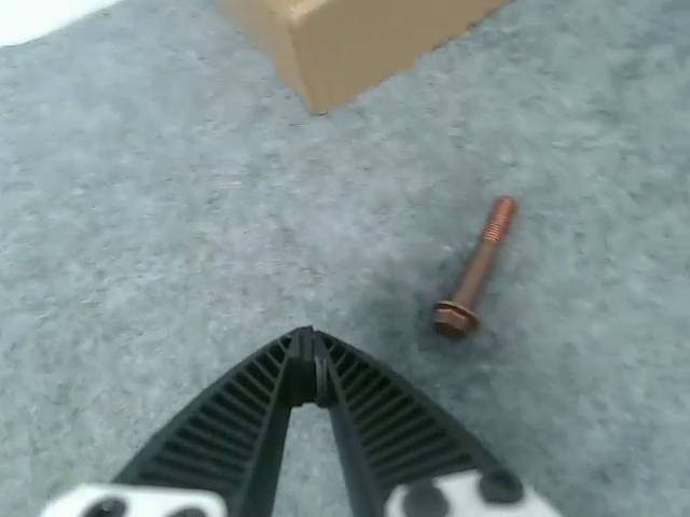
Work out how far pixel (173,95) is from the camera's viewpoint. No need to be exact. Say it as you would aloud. three hundred twenty-two millimetres
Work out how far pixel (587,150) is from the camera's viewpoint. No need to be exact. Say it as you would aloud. two hundred forty-nine millimetres
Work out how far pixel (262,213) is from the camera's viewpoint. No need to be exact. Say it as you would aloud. two hundred sixty-seven millimetres
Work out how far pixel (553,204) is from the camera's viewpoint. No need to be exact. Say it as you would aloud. two hundred thirty-nine millimetres
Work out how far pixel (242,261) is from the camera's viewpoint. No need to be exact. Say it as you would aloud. two hundred fifty-six millimetres
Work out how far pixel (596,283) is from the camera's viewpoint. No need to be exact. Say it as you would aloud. two hundred nineteen millimetres
